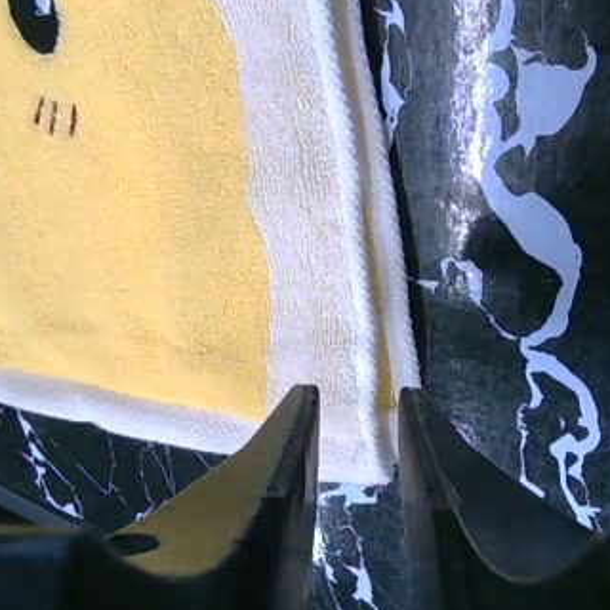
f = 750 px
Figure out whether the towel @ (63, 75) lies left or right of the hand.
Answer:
Left
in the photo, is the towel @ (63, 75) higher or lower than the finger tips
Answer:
Higher
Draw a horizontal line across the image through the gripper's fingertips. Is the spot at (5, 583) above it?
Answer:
No
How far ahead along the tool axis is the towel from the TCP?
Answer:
9 cm
